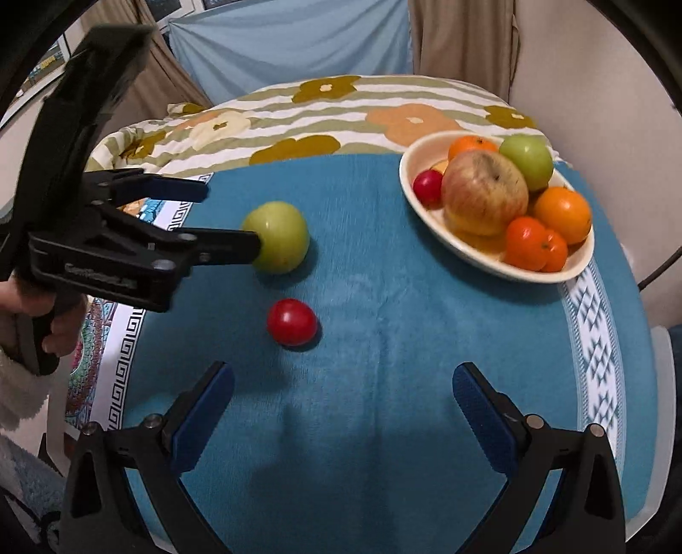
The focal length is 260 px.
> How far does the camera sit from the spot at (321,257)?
21 centimeters
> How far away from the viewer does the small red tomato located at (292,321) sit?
16 centimeters
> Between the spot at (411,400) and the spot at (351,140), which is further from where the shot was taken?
the spot at (351,140)
